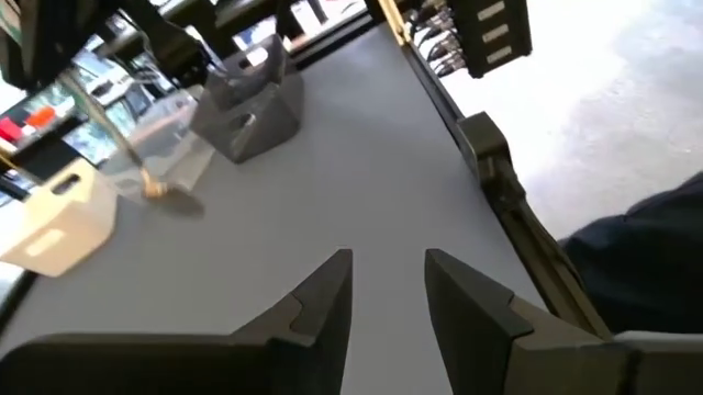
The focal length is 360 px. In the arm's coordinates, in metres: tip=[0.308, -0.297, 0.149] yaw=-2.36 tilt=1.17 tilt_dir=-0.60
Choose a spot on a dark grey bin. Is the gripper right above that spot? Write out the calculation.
Dark grey bin: pixel (253, 108)
Spot straight below the gripper: below the image
Offset right in the image ≈ -0.199 m
Offset up in the image ≈ 0.358 m
Image right, in the arm's axes = (cos(yaw), sin(yaw)) = (cos(-2.36), sin(-2.36)) = (-0.710, -0.704)
Image up, in the arm's axes = (-sin(yaw), cos(yaw)) = (0.704, -0.710)
Move = offset right × image right + offset up × image up = -0.199 × (-0.710, -0.704) + 0.358 × (0.704, -0.710) = (0.393, -0.114) m
Goal = tip + move = (0.308, -0.297) + (0.393, -0.114) = (0.701, -0.411) m
Length of the move = √(0.393² + (-0.114)²) = 0.409 m
Lined up (within 0.02 m)? 0.409 ≥ 0.02, so no
